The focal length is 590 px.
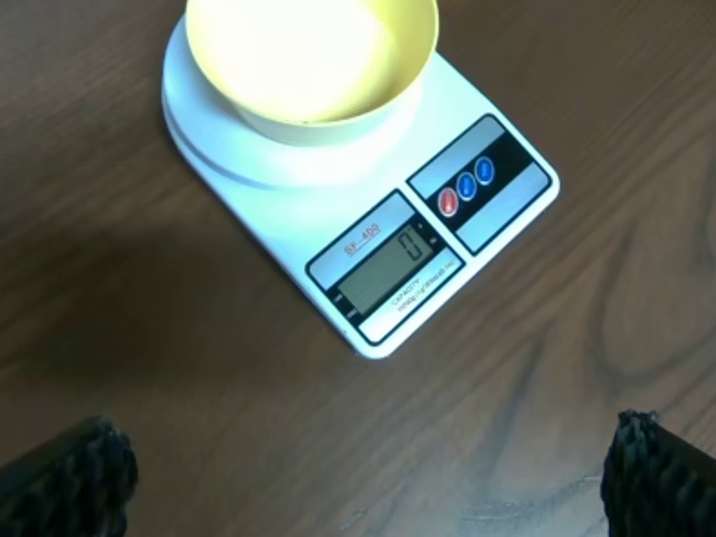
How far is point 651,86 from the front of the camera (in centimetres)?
37.7

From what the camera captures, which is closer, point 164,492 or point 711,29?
point 164,492

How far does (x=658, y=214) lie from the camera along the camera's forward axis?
1.148 ft

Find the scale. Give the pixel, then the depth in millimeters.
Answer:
[503,127], 336 millimeters

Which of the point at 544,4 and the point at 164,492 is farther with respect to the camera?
the point at 544,4

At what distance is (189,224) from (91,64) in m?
0.124

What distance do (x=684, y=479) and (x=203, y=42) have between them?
0.897 ft

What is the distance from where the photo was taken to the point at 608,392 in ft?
1.043

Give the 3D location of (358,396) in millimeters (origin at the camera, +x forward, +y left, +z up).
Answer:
(310, 0, -66)

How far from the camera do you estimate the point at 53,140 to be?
343 mm

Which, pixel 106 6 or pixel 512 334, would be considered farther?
pixel 106 6

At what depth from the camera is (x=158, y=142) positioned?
346 mm

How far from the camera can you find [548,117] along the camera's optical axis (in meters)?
0.365

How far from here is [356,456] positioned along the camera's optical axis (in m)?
0.302

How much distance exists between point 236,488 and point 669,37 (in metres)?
0.393

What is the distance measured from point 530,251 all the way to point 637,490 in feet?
0.848

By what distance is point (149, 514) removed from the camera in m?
0.289

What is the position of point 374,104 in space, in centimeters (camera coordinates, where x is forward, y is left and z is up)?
(30.8, -0.9, 8.7)
